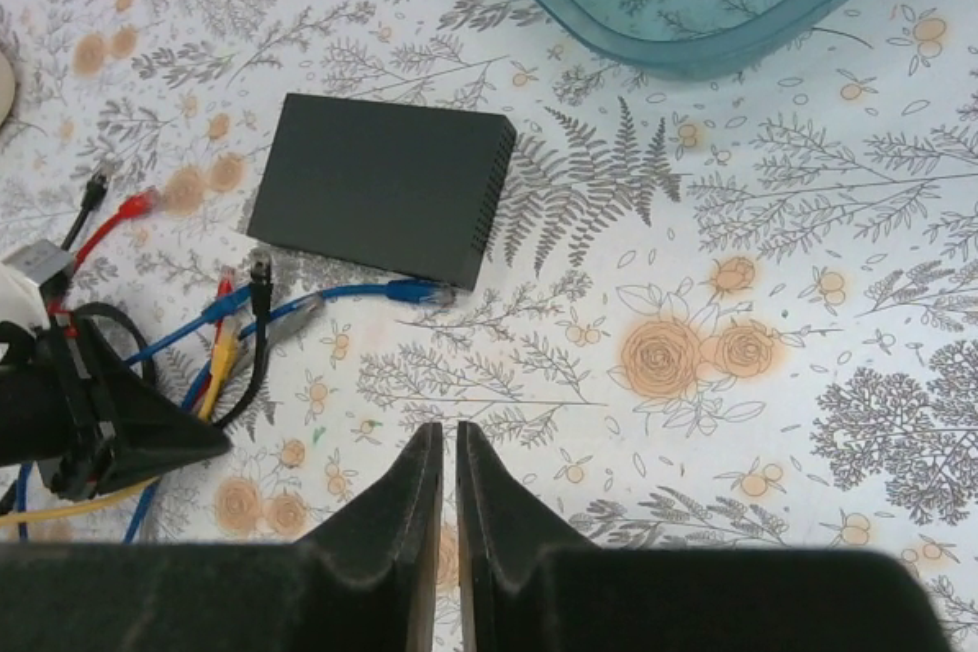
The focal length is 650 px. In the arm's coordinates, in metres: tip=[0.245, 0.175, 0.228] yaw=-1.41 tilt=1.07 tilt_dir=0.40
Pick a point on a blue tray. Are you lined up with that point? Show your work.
Blue tray: at (688, 17)
Where the gripper would land if lowered vertically: (610, 446)
Gap right in the picture ~ 0.051 m
Gap up in the picture ~ 0.236 m
Picture right, in the arm's axes = (cos(yaw), sin(yaw)) = (cos(-1.41), sin(-1.41)) = (0.160, -0.987)
Picture up, in the arm's axes = (-sin(yaw), cos(yaw)) = (0.987, 0.160)
Move = gap right * picture right + gap up * picture up = 0.051 * (0.160, -0.987) + 0.236 * (0.987, 0.160) = (0.241, -0.013) m
New position = tip + move = (0.245, 0.175) + (0.241, -0.013) = (0.486, 0.162) m
Distance to move = sqrt(0.241**2 + (-0.013)**2) = 0.241 m
Lined up (within 0.02 m)? 0.241 >= 0.02, so no
